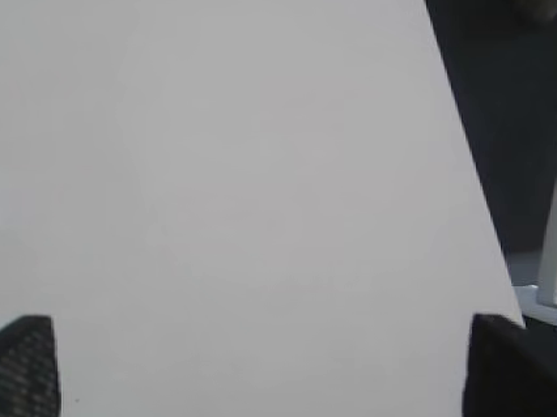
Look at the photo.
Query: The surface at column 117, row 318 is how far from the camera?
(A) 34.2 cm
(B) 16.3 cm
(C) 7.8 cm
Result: (A)
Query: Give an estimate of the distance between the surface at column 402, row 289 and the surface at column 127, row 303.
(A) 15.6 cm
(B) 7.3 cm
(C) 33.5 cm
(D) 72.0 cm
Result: (A)
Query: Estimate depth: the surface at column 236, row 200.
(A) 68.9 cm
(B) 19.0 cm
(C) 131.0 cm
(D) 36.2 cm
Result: (D)
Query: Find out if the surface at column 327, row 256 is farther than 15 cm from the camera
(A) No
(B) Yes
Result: (B)
